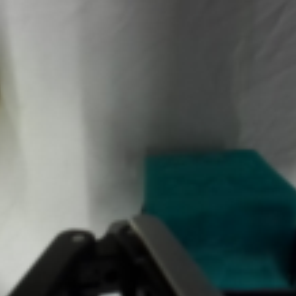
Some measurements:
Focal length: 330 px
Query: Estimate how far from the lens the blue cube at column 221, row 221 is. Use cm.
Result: approx. 11.6cm
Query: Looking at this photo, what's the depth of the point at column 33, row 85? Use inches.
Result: approx. 6.4in
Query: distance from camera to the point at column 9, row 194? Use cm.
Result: approx. 18.0cm
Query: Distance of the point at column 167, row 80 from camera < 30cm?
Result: yes
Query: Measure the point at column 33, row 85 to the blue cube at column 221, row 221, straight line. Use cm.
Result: approx. 11.1cm
